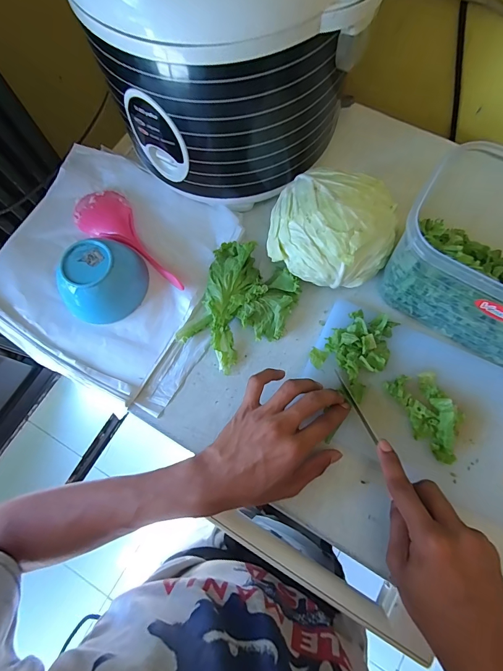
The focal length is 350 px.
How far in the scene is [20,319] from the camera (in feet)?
1.340

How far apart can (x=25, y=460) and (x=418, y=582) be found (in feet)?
4.931

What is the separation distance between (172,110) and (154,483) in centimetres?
33.3

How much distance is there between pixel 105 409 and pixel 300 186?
4.408ft

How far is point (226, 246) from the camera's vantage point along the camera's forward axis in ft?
1.341

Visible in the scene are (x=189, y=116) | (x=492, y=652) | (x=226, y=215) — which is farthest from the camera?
(x=226, y=215)

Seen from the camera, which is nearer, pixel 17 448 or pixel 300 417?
pixel 300 417

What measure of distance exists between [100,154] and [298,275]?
0.304 metres

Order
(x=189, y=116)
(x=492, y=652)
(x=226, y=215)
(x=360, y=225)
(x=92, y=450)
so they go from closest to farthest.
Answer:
(x=492, y=652) < (x=189, y=116) < (x=360, y=225) < (x=226, y=215) < (x=92, y=450)

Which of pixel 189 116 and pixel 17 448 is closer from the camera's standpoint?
pixel 189 116

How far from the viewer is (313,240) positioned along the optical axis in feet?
1.166

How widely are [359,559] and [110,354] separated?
1.083ft

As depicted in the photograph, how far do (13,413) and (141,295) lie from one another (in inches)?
45.38

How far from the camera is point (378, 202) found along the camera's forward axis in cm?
35.9

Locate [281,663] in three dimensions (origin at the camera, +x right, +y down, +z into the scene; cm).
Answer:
(2.0, 22.4, 23.9)

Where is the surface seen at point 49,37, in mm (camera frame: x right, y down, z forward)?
(-369, -544, 640)

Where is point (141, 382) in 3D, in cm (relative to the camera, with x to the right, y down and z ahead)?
(-12.1, 5.1, 38.5)

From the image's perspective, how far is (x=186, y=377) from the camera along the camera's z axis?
38.9 centimetres

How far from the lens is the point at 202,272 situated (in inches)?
16.09

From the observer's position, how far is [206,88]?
0.967 feet

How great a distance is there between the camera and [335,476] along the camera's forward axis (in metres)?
0.359

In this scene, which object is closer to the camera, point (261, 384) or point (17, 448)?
point (261, 384)

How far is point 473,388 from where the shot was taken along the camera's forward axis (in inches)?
14.93
